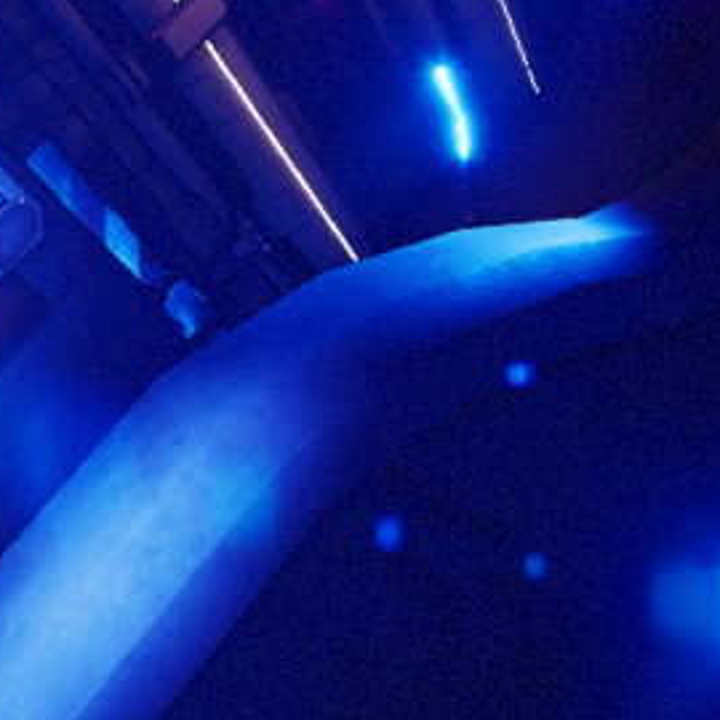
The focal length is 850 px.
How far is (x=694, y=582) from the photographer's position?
1020 centimetres

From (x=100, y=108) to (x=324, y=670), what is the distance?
28.4 feet

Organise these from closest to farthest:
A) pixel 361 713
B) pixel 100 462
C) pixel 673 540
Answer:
1. pixel 100 462
2. pixel 361 713
3. pixel 673 540

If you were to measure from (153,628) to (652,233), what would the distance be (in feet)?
17.9

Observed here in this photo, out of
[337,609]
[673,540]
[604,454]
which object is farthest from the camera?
[673,540]

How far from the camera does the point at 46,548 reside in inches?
219

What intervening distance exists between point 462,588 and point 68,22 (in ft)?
27.4

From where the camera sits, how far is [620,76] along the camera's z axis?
15.3 meters

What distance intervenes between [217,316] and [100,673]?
331 cm

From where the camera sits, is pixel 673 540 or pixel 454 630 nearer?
pixel 454 630

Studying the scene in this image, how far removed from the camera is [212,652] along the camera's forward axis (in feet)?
17.7

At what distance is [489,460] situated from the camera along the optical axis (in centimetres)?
716

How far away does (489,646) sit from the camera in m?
7.84

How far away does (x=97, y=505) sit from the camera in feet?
18.3

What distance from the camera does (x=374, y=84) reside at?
15646mm

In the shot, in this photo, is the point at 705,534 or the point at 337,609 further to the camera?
the point at 705,534

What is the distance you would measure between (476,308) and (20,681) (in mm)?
3842

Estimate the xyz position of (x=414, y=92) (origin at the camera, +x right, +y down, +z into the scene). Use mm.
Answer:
(1064, -4352, 15974)

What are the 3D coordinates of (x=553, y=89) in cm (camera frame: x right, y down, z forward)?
(351, -455, 1610)

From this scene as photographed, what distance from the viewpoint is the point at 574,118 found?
1520cm

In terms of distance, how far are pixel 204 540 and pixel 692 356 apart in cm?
577

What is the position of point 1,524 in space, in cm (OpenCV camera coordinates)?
(-268, 131, 677)

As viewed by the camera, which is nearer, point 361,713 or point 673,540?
point 361,713
